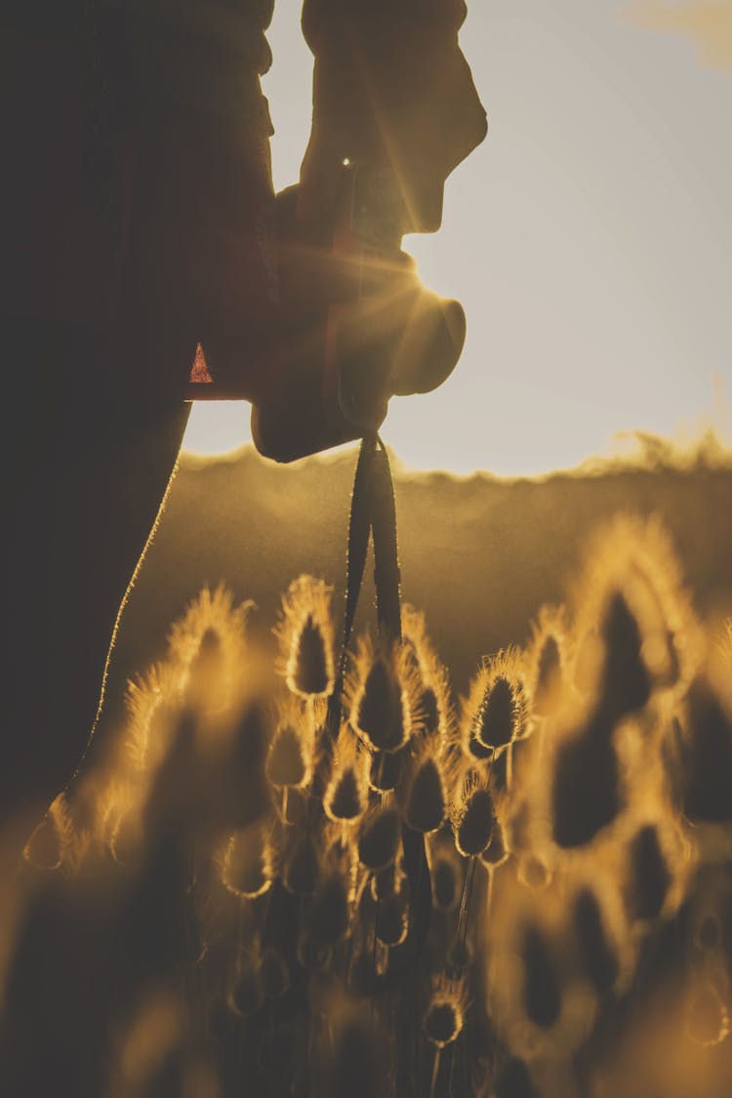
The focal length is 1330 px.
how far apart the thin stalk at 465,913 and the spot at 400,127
35.2 centimeters.
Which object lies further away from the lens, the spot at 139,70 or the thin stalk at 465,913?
The thin stalk at 465,913.
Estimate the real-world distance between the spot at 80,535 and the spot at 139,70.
15.5 centimeters.
